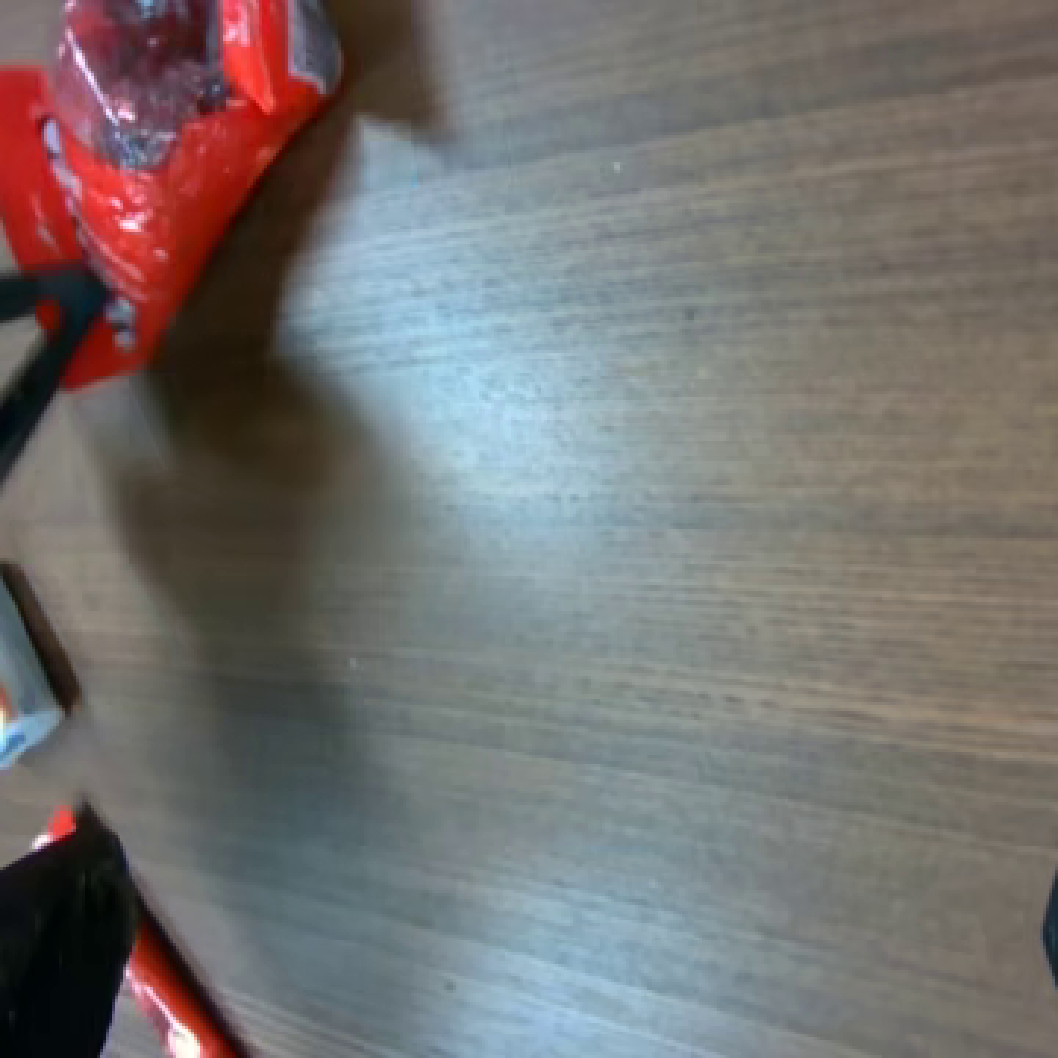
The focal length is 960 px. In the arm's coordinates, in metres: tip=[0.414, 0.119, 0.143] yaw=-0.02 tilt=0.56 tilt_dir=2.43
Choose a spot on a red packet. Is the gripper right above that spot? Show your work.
Red packet: pixel (133, 136)
Where the gripper would land: (867, 624)
Offset right in the picture ≈ -0.202 m
Offset up in the picture ≈ 0.131 m
Picture right, in the arm's axes = (cos(yaw), sin(yaw)) = (cos(-0.02), sin(-0.02)) = (1.000, -0.020)
Picture up, in the arm's axes = (-sin(yaw), cos(yaw)) = (0.020, 1.000)
Move = offset right × picture right + offset up × picture up = -0.202 × (1.000, -0.020) + 0.131 × (0.020, 1.000) = (-0.199, 0.135) m
New position = tip + move = (0.414, 0.119) + (-0.199, 0.135) = (0.215, 0.254) m
Distance to move = √((-0.199)² + 0.135²) = 0.240 m
Lined up (within 0.02 m)? 0.240 ≥ 0.02, so no
